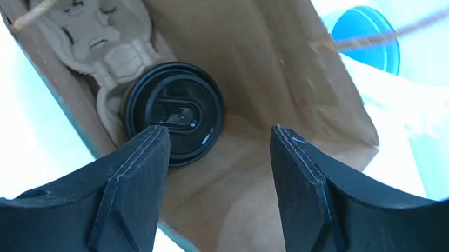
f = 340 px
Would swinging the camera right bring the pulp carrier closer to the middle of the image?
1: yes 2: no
2: no
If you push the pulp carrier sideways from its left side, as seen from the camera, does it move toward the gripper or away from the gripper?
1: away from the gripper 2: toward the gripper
2: toward the gripper
